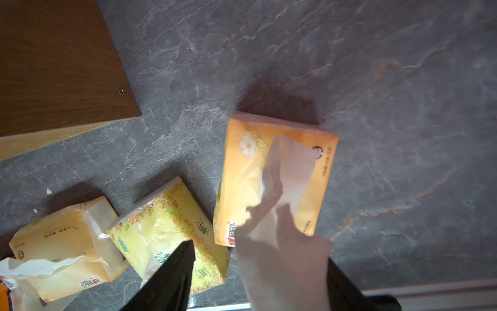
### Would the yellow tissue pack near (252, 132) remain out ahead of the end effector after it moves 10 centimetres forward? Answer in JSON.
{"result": false}

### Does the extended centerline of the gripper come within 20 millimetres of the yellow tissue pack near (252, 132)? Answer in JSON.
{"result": false}

